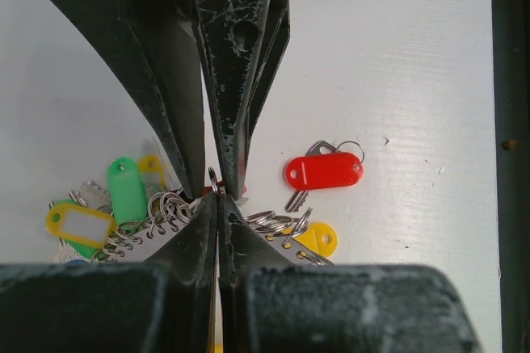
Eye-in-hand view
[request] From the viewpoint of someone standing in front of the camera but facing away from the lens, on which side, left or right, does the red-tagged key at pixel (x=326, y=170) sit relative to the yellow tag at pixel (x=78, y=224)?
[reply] Right.
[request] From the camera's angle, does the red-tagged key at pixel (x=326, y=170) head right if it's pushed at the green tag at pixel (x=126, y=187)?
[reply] No.
